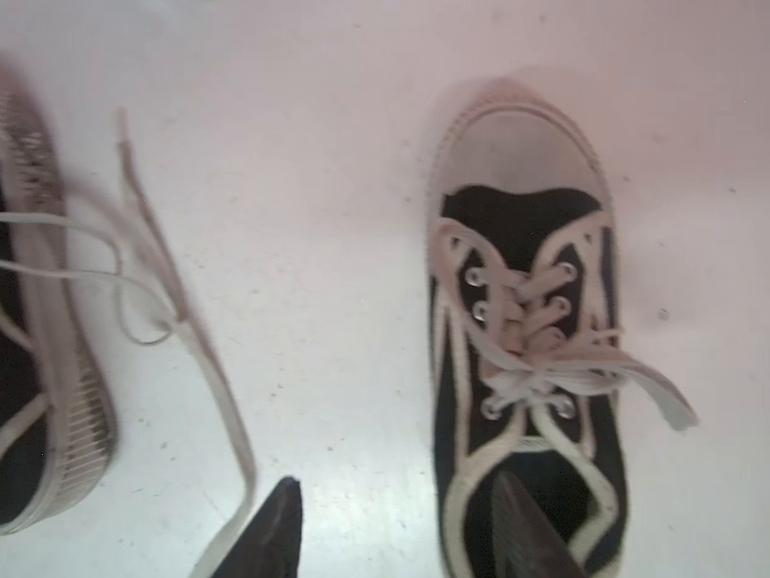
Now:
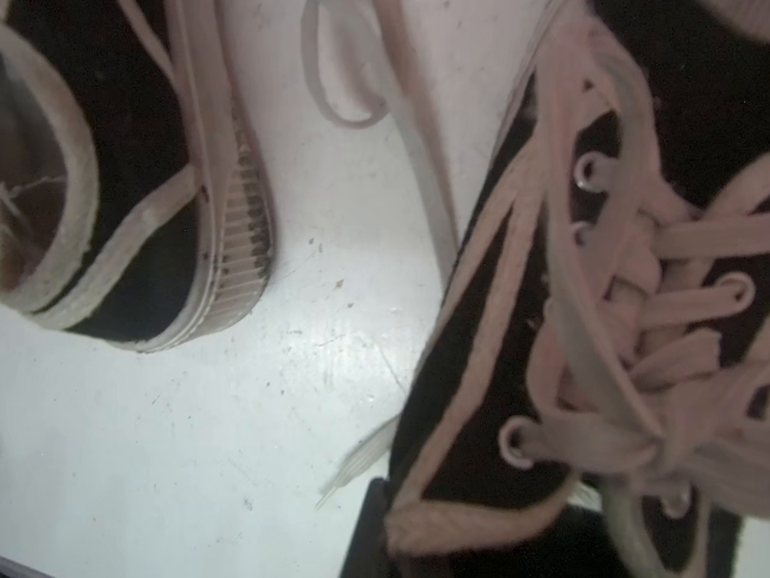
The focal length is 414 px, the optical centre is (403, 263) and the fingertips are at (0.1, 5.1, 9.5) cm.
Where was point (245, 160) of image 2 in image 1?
[87, 377]
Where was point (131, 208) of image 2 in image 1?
out of view
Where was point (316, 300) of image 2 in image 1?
[149, 461]
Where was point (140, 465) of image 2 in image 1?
out of view
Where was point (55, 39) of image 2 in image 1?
out of view
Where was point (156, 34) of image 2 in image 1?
[18, 327]
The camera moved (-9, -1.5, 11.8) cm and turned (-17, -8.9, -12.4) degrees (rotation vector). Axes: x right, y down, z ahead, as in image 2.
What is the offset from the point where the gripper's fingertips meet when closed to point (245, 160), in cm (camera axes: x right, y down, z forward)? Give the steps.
In image 1: (87, 377)
Lens distortion: small
With the camera's turn undone = (87, 377) rotated by (17, 8.9, 12.4) degrees = (179, 191)
Parallax in x = 179 - 245 = -66 px
Pixels from centre = 179 - 403 = -224 px
Depth = (focal length * move right - pixels from centre * move ahead) / parallax = (414 * (-9) - (-224) * 11.8) / (-66) = (-3726 - (-2643.2)) / (-66) = -1082.8 / (-66) = 16.4 cm
Right of the camera ~ -6.3 cm
Down from the camera ~ -3.8 cm
Offset = (right, down, depth) - fingertips = (-6.3, -3.8, 16.4) - (0.1, 5.1, 9.5) = (-6.4, -8.9, 6.9) cm
Would closing now pinch that exact spot? no
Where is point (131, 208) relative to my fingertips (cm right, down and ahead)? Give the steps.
In image 1: out of view, so can't triangulate
Estimated depth ~ 12.3 cm
Right of the camera = (x - centre x) * depth / focal length = (131 - 403) * 12.3 / 414 = -8.1 cm
Down from the camera = (y - centre y) * depth / focal length = (208 - 263) * 12.3 / 414 = -1.6 cm
Offset = (right, down, depth) - fingertips = (-8.1, -1.6, 12.3) - (0.1, 5.1, 9.5) = (-8.2, -6.7, 2.8) cm
Would closing now pinch that exact spot? no
